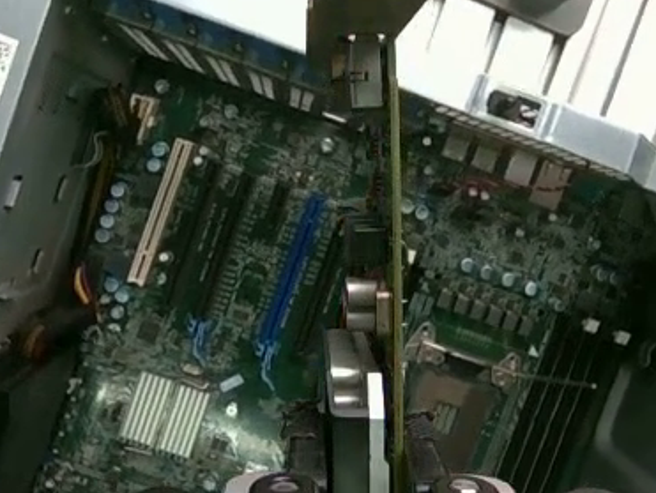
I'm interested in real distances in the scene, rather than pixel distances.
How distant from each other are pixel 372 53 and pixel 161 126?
27.8 cm

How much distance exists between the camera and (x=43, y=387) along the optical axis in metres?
0.34

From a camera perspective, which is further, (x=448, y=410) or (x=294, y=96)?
(x=448, y=410)

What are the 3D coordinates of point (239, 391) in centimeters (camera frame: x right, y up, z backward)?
(-5.2, -8.5, -41.2)

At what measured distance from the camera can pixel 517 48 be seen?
425 mm

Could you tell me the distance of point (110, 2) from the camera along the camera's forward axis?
280mm

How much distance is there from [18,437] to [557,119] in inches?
10.97

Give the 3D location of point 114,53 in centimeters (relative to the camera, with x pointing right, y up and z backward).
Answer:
(-10.7, 9.7, -34.3)

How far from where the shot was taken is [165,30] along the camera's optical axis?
285 mm

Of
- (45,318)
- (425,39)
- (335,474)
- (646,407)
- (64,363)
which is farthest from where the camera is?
(425,39)

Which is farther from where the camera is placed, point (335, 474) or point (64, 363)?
point (64, 363)

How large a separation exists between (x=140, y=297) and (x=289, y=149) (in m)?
0.12

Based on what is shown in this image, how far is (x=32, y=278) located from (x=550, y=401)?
0.30 metres

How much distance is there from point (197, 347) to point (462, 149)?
186mm

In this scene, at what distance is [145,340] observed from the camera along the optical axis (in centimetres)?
40.4

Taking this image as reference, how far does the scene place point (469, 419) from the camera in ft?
1.38

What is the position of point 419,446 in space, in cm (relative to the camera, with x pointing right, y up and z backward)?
(1.8, -3.8, -13.6)

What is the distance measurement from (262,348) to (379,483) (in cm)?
27.3

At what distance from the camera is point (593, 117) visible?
26.0 centimetres

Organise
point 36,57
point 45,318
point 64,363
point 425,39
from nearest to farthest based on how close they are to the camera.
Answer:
point 36,57, point 45,318, point 64,363, point 425,39

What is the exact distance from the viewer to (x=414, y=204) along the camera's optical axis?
1.342ft

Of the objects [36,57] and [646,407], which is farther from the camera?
[646,407]

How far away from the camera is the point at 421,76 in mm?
254
